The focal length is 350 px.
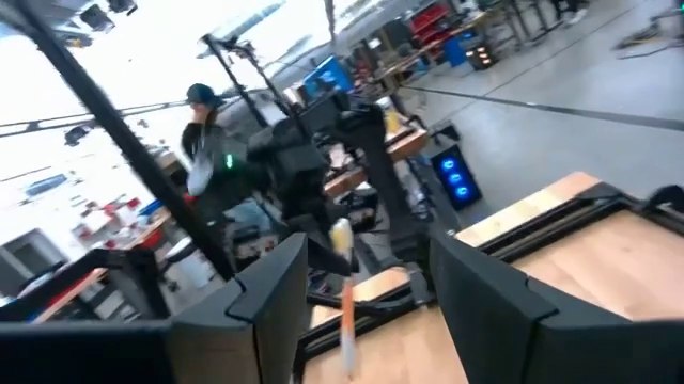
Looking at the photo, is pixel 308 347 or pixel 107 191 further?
pixel 107 191

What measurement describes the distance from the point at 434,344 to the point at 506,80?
196.34 inches

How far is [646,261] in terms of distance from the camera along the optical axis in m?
0.522

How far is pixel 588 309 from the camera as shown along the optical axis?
6.3 centimetres

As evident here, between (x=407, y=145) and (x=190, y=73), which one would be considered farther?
(x=190, y=73)

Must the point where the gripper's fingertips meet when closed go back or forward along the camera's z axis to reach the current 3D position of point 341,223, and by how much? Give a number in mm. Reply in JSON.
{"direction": "forward", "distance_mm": 261}

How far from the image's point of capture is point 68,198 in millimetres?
4277

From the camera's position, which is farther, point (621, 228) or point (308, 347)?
point (308, 347)

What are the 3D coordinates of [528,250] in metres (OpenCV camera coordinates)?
(0.366, 0.119, 0.673)

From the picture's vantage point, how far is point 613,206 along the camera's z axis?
0.636m

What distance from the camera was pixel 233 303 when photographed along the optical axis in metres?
0.063

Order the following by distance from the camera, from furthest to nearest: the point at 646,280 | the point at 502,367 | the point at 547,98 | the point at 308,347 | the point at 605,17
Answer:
the point at 605,17
the point at 547,98
the point at 308,347
the point at 646,280
the point at 502,367

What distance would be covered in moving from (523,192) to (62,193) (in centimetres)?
502.9

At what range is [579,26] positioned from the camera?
4.954 m

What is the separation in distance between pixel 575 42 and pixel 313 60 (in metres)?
3.595

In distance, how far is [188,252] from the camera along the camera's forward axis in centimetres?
423.1

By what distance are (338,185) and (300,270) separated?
6.024 feet

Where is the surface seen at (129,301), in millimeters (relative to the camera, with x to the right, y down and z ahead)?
(-2272, 1212, 3717)

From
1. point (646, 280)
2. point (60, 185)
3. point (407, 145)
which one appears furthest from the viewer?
point (60, 185)

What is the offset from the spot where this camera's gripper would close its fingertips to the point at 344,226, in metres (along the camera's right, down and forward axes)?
(-0.006, 0.021, 0.256)

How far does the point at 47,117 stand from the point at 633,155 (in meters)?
4.602

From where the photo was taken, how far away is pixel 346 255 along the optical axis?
339 millimetres

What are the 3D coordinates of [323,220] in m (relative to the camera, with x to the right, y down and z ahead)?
(-0.019, 0.033, 0.375)

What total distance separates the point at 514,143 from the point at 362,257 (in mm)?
1893

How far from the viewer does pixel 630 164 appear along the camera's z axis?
2.015m

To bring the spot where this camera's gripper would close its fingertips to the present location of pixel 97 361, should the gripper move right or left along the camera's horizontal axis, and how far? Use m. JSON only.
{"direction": "left", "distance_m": 0.035}

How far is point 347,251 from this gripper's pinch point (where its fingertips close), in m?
0.237
